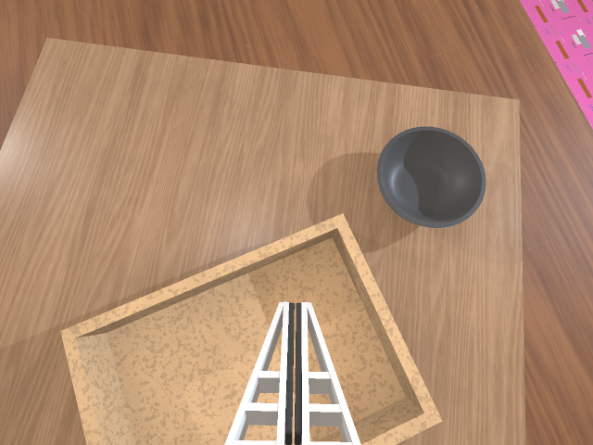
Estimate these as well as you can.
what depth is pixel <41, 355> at 222 mm
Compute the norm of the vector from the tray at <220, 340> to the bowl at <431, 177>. 201 mm
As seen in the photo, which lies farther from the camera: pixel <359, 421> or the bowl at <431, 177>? The bowl at <431, 177>
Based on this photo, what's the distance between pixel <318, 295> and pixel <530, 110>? 239 mm
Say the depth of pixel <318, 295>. 229 mm
